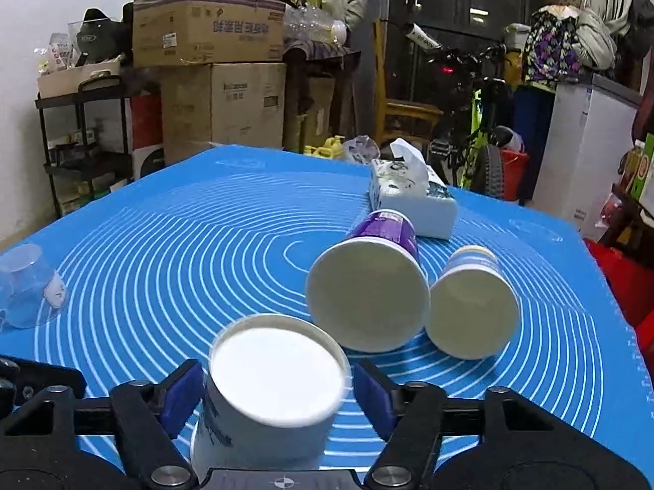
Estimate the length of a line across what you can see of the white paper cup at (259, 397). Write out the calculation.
Physical span ~ 4.3 cm
Edge pixels: (205, 387), (337, 412)
Span in pixels = sqrt((337 - 205)**2 + (412 - 387)**2) = 134 px
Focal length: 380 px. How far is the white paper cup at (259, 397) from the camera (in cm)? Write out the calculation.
Depth = focal length * physical span / span in pixels = 380 * 4.3 / 134 = 12.2 cm
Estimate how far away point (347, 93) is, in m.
1.849
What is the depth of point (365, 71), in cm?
201.3
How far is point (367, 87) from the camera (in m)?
2.073
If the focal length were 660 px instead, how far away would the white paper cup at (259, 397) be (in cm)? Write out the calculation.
Depth = focal length * physical span / span in pixels = 660 * 4.3 / 134 = 21.2 cm
